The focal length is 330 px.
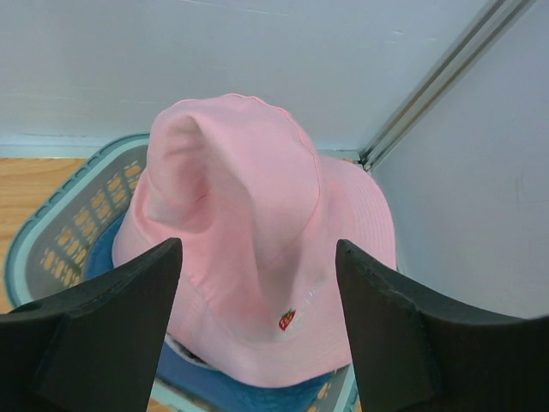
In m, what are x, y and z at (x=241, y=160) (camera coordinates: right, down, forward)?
(-0.017, -0.024, 0.186)

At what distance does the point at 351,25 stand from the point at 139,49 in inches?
9.79

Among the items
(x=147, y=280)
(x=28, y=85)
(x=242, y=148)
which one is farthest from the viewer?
(x=28, y=85)

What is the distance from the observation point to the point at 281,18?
37.2 centimetres

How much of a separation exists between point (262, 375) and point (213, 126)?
20.8 cm

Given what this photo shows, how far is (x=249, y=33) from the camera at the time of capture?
38.1 cm

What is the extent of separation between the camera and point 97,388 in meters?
0.078

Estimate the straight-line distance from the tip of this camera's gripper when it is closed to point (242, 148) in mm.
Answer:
65

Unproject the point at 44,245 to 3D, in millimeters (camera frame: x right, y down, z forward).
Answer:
(-183, 33, 265)

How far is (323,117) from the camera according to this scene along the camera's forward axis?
1.783ft

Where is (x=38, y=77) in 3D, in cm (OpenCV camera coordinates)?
(-27.4, -14.8, 38.6)

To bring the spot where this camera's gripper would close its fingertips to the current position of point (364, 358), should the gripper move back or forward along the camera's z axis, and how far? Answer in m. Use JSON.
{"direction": "back", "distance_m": 0.045}

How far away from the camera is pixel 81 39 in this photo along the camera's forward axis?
0.353 m

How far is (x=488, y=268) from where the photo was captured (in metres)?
0.425

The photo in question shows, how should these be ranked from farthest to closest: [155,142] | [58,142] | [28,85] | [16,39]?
[58,142], [28,85], [16,39], [155,142]

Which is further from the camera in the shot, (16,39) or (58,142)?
(58,142)

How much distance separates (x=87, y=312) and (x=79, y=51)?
1.281 feet

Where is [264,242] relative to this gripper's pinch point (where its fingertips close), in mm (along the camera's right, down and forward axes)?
(2, 2, 38)

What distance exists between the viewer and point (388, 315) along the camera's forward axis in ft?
0.274

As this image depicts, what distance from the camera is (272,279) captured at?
198mm

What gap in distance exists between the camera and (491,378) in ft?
0.163

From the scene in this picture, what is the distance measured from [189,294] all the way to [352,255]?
221 millimetres

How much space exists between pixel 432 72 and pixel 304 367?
43.8cm

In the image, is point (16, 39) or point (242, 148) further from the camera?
point (16, 39)

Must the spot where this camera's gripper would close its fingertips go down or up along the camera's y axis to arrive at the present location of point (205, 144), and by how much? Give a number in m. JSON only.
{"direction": "up", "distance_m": 0.057}

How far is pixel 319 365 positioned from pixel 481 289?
0.943ft

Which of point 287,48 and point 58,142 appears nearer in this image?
point 287,48
